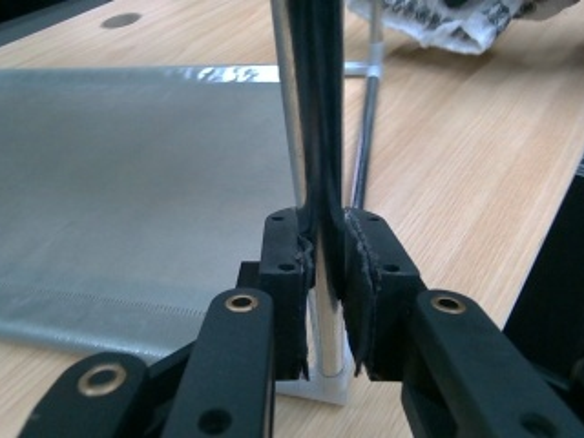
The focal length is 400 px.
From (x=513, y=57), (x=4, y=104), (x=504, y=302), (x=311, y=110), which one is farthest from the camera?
(x=4, y=104)

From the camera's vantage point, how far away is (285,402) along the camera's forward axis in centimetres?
15.4

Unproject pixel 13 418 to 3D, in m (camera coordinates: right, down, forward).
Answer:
(-0.117, 0.084, 0.163)

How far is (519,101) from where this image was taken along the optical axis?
0.284 metres

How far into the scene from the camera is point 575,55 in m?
0.321

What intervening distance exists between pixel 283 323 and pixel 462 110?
25.9 cm

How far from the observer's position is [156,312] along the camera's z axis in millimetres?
192

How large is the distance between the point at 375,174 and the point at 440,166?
4.0 centimetres

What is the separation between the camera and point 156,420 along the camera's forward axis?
0.060m

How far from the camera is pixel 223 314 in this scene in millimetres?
68

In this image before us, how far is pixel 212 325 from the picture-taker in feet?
0.214

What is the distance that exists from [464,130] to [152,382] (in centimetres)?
26.2

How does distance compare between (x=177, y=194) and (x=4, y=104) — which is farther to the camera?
(x=4, y=104)

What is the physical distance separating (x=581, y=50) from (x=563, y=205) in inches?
6.55

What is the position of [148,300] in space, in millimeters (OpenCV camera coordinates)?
(-72, 41, 198)

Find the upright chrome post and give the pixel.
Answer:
[289,117]

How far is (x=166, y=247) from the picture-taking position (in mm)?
221

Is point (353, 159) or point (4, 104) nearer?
point (353, 159)
